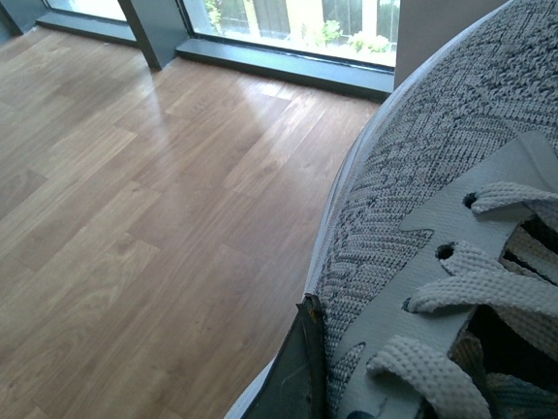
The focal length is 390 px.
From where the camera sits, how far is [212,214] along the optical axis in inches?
40.71

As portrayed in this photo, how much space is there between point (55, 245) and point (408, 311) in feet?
3.835

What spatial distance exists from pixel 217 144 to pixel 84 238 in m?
0.472

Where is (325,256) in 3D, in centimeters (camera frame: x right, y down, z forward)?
(1.3, 1.3, 10.4)

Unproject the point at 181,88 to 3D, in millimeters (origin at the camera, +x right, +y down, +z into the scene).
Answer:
(-366, -454, 1478)

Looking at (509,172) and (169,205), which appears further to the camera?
(169,205)

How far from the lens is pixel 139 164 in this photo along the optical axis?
1.222m

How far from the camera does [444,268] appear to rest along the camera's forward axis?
2.89 inches

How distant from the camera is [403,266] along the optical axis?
0.259ft

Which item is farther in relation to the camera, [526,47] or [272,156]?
[272,156]

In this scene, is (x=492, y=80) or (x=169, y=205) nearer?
(x=492, y=80)

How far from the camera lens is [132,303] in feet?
2.912

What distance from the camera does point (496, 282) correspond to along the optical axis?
0.068 m

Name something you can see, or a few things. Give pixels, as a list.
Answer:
- dark sill (279, 69)

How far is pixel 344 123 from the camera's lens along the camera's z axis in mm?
1202

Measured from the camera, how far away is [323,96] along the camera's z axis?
1.317m

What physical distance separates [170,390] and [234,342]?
0.488 feet

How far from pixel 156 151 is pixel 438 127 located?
1.237m
